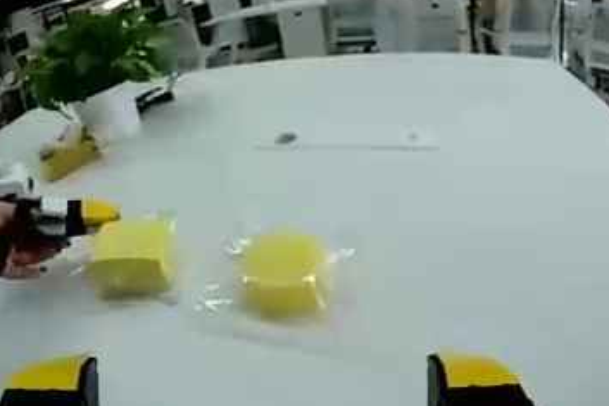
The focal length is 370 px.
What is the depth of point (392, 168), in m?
0.476
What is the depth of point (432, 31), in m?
2.578
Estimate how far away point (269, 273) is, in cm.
31.7
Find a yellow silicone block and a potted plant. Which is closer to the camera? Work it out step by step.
Yellow silicone block: pixel (285, 272), depth ~ 31.3 cm
Potted plant: pixel (78, 73), depth ~ 67.9 cm
Comparison: 31.3 < 67.9
Answer: yellow silicone block
